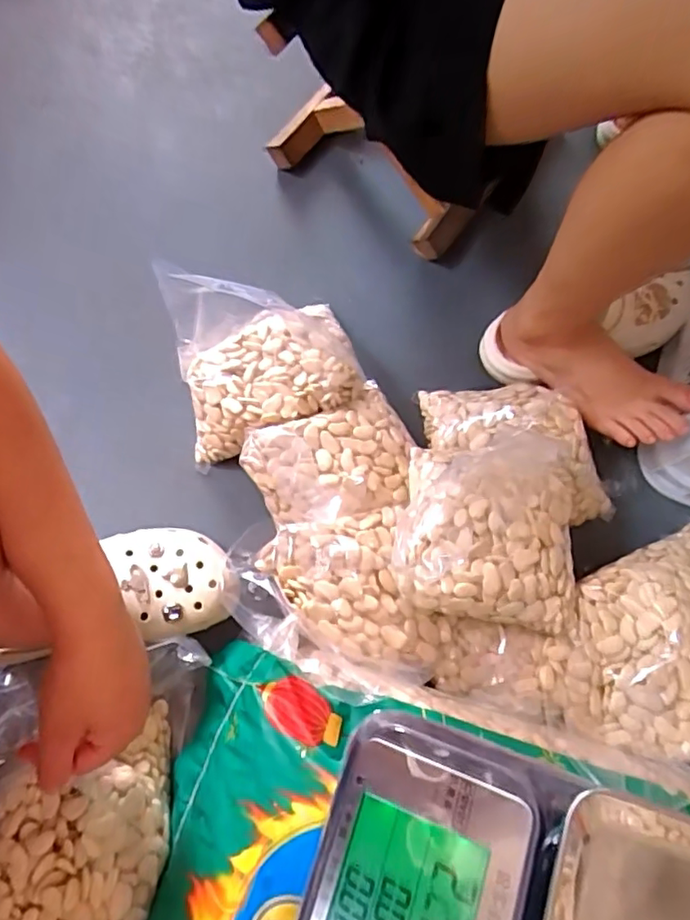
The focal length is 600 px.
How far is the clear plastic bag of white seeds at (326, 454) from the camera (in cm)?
59.4
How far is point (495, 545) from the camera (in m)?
0.521
